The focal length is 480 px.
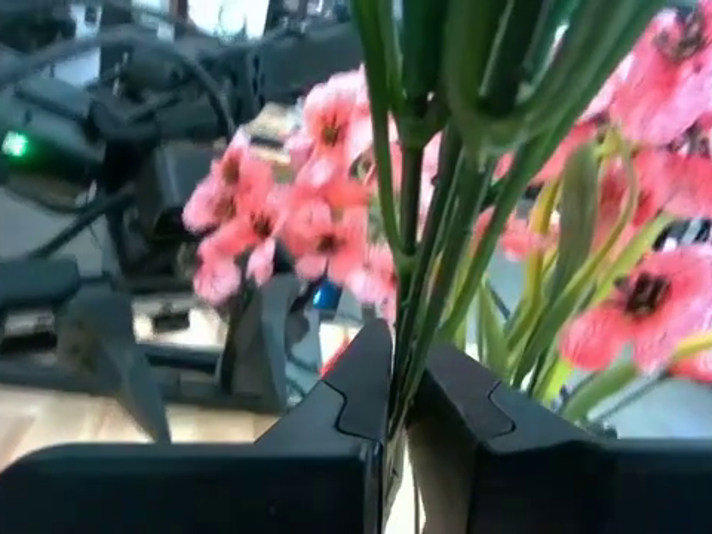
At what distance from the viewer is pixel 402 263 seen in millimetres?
81

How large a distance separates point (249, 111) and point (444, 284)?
10.85 inches

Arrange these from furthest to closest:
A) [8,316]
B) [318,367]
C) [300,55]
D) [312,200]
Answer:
[318,367] → [300,55] → [8,316] → [312,200]

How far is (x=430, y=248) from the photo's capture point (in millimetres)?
76

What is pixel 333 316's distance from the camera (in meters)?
0.641

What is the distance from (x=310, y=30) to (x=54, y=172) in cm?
19.7

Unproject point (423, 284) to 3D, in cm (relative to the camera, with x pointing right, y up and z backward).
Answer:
(1.1, -0.3, -8.0)

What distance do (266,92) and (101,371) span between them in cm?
20.7

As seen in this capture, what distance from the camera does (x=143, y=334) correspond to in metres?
0.533

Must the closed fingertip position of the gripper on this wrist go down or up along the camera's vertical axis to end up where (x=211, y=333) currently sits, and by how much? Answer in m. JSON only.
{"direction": "down", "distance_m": 0.061}

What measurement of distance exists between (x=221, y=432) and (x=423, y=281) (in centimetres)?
42.7

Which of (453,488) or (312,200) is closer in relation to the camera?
(453,488)

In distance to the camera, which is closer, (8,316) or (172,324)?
(8,316)

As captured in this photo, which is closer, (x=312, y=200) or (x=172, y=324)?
(x=312, y=200)

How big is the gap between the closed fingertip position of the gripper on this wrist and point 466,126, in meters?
0.059

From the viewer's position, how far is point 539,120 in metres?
0.062

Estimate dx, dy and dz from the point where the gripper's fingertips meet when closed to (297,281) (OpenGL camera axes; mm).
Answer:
(-47, 9, -188)

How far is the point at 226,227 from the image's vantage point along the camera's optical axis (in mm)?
189

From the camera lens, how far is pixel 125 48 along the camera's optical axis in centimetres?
29.1

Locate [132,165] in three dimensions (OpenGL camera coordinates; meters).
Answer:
(-0.130, 0.059, -0.280)

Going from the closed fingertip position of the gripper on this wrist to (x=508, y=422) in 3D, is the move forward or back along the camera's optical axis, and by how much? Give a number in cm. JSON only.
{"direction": "back", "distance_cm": 4.7}

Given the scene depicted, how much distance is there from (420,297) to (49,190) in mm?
263

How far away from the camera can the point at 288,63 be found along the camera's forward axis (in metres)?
0.339

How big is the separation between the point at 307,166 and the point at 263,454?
13.7 centimetres

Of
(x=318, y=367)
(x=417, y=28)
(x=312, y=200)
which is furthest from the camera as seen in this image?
(x=318, y=367)

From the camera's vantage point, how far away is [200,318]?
1.971 feet

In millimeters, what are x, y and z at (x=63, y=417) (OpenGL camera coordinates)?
(-257, -132, -422)
